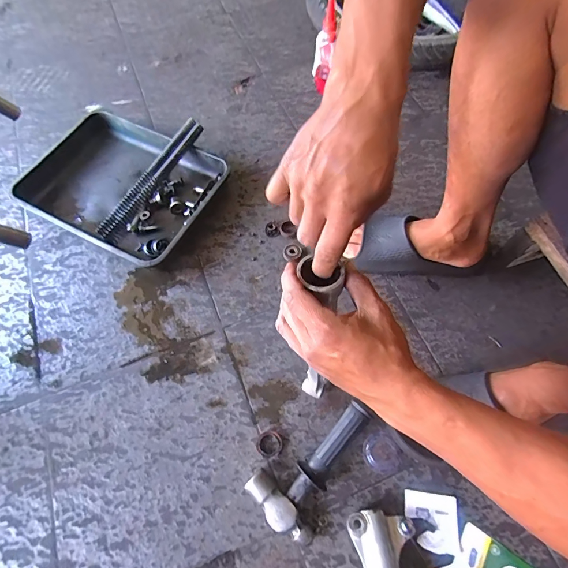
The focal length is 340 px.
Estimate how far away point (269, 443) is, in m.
0.495
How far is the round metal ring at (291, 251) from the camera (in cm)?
63.4
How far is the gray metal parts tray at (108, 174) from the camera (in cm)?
68.8
